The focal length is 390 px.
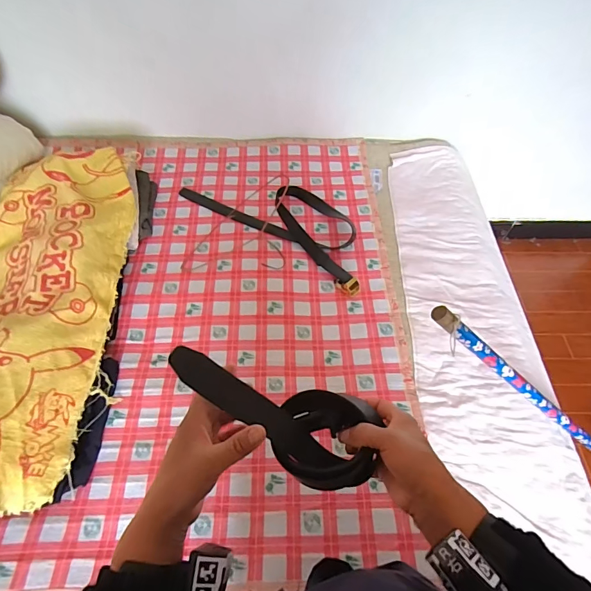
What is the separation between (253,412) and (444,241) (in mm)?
851

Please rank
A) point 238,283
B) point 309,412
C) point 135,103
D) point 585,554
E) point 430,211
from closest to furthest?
point 309,412 → point 585,554 → point 238,283 → point 430,211 → point 135,103

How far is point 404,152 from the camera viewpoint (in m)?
1.286

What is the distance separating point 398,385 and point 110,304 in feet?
2.161

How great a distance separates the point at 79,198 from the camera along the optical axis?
0.966 metres

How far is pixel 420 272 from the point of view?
1025 millimetres

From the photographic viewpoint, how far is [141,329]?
0.946 m

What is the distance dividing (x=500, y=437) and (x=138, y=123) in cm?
134.3

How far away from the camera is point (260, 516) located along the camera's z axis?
0.716m

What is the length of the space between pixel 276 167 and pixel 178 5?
1.744ft

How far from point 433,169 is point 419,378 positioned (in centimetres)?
71.1

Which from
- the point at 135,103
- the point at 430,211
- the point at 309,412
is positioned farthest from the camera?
the point at 135,103

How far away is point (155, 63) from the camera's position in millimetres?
1209

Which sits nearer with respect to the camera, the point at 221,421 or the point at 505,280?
the point at 221,421

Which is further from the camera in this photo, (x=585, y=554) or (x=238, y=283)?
(x=238, y=283)

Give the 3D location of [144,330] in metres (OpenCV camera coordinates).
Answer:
(-0.364, 0.084, 0.946)

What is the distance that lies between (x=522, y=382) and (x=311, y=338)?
436mm

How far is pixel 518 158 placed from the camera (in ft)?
5.406

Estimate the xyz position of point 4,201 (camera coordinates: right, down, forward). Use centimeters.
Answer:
(-72.9, -23.5, 98.2)

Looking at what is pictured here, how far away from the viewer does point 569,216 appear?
1.694m

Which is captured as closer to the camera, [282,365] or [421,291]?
[282,365]

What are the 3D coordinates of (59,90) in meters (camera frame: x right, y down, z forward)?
(-0.719, -0.625, 1.195)

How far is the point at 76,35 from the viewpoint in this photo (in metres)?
1.145
